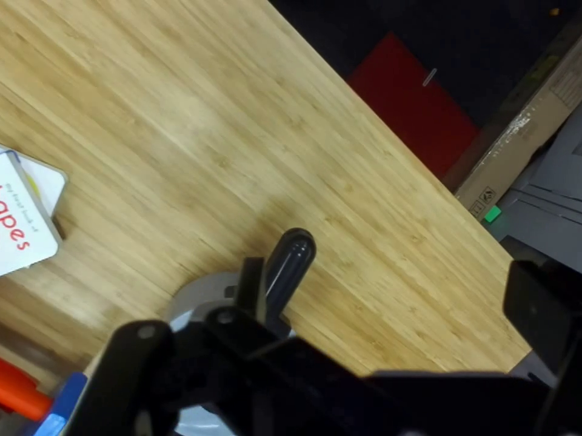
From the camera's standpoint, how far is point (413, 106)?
142.7 cm

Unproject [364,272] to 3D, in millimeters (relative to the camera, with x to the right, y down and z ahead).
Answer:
(76, 57, 460)

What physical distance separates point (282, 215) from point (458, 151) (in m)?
1.232

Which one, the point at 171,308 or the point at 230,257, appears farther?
the point at 230,257

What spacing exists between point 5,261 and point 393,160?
35.5cm

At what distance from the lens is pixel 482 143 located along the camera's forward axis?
4.649 feet

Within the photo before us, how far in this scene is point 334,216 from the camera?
1.440 feet

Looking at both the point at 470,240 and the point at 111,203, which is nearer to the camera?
the point at 111,203

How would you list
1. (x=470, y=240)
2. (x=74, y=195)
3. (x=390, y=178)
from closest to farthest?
1. (x=74, y=195)
2. (x=390, y=178)
3. (x=470, y=240)

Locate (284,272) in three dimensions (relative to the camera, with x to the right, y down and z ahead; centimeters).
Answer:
(-0.5, 4.1, 33.6)

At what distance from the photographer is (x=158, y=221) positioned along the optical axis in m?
0.413

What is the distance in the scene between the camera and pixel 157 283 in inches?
16.88

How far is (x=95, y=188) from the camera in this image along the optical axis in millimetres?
398

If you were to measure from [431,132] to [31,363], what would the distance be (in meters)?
1.322

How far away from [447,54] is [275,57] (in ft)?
3.886

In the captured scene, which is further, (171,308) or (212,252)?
(212,252)

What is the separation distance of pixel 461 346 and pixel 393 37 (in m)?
1.110

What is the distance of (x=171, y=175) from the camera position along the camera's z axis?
1.327 feet

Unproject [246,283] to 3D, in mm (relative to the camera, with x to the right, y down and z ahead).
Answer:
(-13, 20, 135)

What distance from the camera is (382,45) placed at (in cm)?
135.9

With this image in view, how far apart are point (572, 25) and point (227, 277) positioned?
4.915ft

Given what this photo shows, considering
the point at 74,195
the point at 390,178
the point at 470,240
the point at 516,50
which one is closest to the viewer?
the point at 74,195

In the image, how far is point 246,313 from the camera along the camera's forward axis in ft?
0.384
